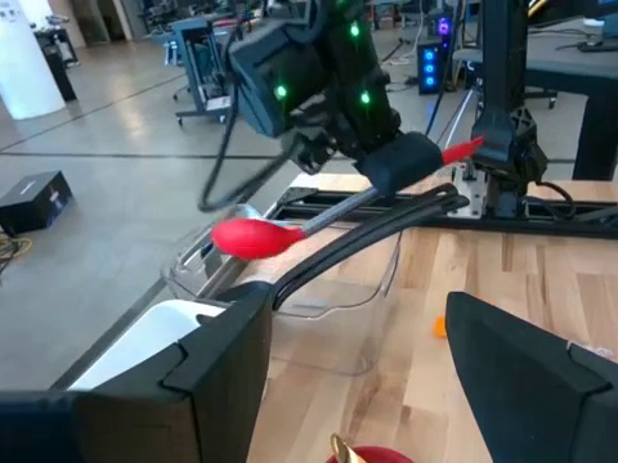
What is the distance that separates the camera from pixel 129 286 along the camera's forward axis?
2.17 metres

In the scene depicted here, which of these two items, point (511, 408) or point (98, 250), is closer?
point (511, 408)

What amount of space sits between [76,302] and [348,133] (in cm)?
216.3

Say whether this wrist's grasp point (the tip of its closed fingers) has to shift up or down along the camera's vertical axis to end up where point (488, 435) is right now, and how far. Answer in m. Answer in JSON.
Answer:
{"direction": "down", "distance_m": 0.022}

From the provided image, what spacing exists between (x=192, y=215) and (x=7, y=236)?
1.27 meters

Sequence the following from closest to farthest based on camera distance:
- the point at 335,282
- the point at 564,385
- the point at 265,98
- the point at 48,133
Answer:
the point at 564,385, the point at 265,98, the point at 335,282, the point at 48,133

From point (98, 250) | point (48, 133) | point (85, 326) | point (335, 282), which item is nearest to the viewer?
point (335, 282)

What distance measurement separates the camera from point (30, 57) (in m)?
4.92

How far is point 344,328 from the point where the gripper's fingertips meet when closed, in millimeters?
400

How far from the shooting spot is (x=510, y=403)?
75 mm

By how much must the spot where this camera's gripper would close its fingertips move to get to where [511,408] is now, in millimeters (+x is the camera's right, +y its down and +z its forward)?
(24, 12, -35)

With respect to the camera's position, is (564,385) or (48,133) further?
(48,133)

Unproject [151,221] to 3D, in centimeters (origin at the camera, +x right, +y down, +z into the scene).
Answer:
(-102.5, -6.3, 274.5)

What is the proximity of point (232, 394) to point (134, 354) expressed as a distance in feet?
1.33

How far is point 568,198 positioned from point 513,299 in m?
0.22

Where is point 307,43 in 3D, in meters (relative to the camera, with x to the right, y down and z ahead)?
(-0.001, -0.146, 0.324)

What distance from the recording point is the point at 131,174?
3.50 metres

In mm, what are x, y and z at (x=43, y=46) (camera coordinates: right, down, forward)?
(-3264, -2272, 5196)

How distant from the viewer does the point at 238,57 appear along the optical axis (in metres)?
0.31

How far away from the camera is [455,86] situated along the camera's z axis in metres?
3.91

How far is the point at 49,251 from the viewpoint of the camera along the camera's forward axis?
2.62 metres

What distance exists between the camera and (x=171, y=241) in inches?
98.52

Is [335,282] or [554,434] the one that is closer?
[554,434]

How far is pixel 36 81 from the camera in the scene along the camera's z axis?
5024 mm

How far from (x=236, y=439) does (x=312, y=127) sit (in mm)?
329

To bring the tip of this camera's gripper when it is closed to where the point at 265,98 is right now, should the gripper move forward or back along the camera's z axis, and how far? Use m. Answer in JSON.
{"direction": "forward", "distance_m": 0.208}

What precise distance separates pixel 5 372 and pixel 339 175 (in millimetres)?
1789
